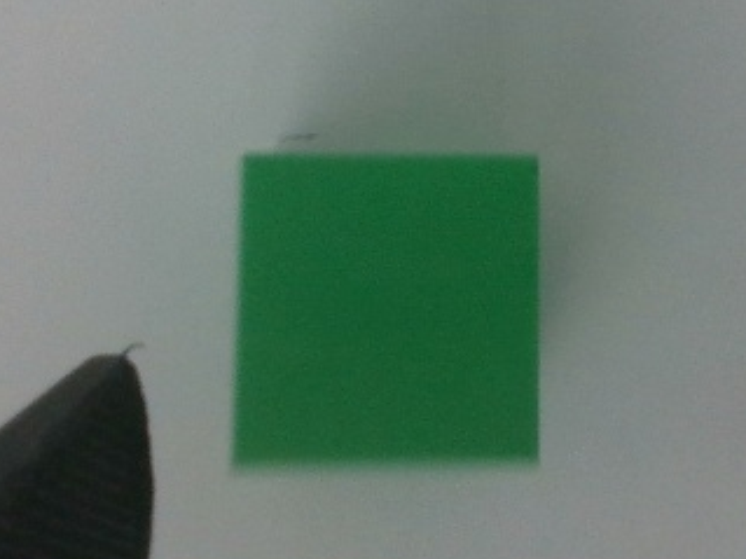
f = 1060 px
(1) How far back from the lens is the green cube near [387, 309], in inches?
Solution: Close to 6.7 inches.
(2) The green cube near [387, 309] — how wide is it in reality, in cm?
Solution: 5.1 centimeters wide.
